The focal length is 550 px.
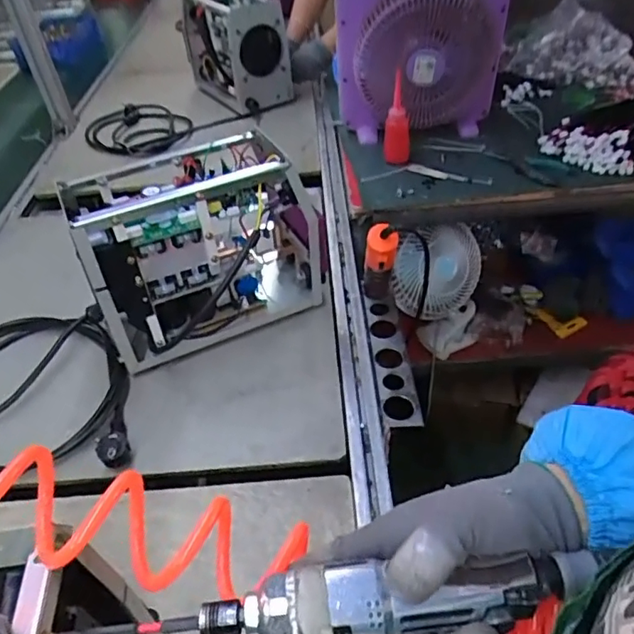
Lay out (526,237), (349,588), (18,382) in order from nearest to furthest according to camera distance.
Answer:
1. (349,588)
2. (18,382)
3. (526,237)

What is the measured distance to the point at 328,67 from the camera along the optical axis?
4.958 feet

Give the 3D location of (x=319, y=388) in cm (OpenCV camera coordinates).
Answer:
(0.3, 9.3, 72.0)

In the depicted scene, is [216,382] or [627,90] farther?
[627,90]

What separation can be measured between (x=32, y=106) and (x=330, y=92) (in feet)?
2.734

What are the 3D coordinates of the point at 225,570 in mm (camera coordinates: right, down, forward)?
(-57, 158, 345)

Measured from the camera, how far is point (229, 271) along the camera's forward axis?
0.780 metres

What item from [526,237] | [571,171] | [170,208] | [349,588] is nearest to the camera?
[349,588]

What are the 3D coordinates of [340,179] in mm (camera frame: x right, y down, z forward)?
(47, -283, 1138)

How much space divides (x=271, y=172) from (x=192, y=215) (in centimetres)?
11.1

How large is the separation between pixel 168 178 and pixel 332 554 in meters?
0.577

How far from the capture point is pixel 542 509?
31.2 cm

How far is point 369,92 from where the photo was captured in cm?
111.2

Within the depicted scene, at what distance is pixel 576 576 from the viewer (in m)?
0.289

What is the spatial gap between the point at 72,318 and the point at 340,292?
1.355 feet

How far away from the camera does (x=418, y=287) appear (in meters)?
1.103

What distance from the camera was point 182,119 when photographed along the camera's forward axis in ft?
4.597

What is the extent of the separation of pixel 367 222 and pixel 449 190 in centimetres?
16.3

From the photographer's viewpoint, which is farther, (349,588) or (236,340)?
(236,340)

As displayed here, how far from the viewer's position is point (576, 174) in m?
0.977

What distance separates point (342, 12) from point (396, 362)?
28.25 inches

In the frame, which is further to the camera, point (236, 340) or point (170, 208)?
point (236, 340)

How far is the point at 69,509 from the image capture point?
0.620 metres
